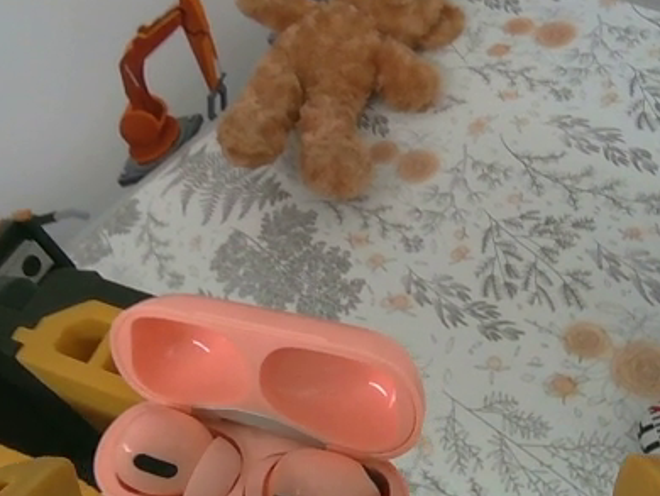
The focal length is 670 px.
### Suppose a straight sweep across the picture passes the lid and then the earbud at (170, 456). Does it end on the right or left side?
Left.

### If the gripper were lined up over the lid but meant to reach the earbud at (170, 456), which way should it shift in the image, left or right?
Left.

